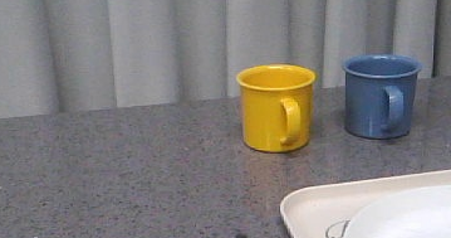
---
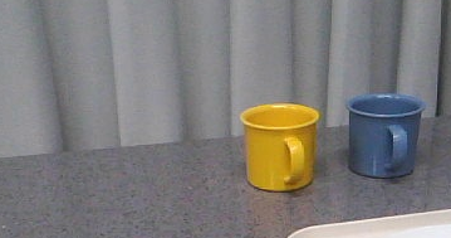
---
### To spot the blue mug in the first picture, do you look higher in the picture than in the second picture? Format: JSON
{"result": "yes"}

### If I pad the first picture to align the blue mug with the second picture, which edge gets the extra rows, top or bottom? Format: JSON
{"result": "top"}

